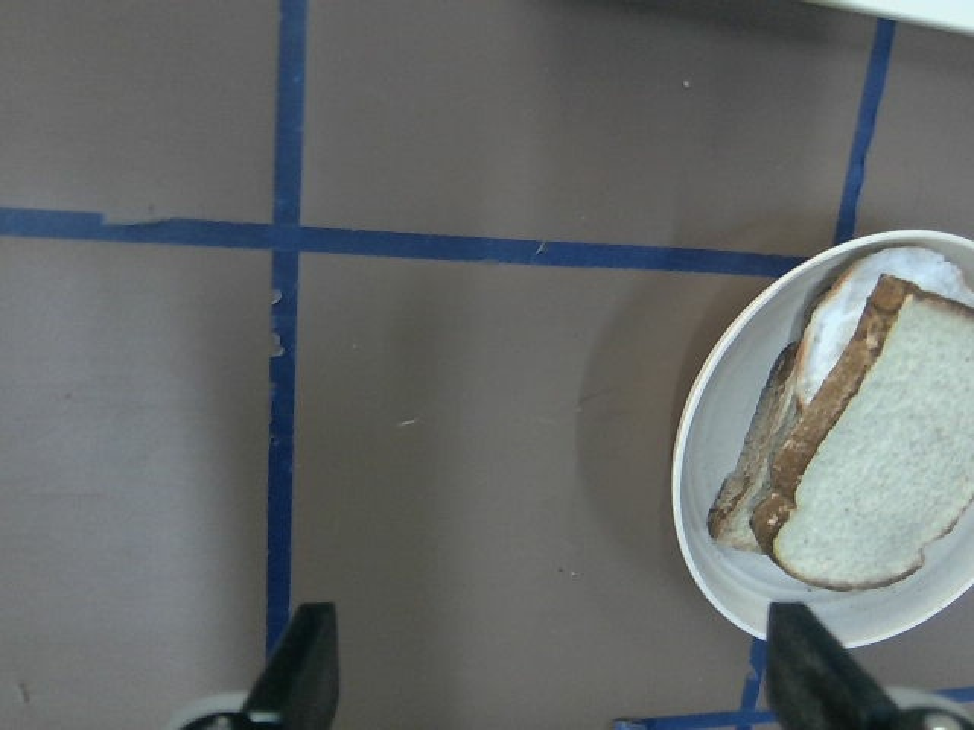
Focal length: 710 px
The bread near (874, 463): how do the jaws need to move on all three axes to get there (centimetres)?
Answer: right by 15.0 / up by 0.1 / forward by 14.2
Along the gripper's forward direction, how far do the fingertips have left to the plate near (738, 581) (centimetres)? Digits only.
Answer: 17.1
For alignment with the plate, would you move the gripper left or right?
Answer: right
